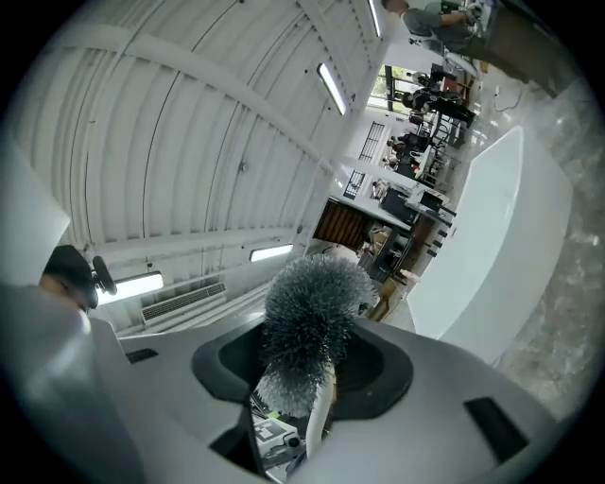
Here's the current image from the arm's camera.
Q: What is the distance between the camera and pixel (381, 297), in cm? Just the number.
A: 296.0
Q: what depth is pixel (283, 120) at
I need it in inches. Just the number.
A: 60.2
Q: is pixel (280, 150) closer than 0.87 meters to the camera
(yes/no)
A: No
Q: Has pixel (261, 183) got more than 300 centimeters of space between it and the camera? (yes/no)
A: No
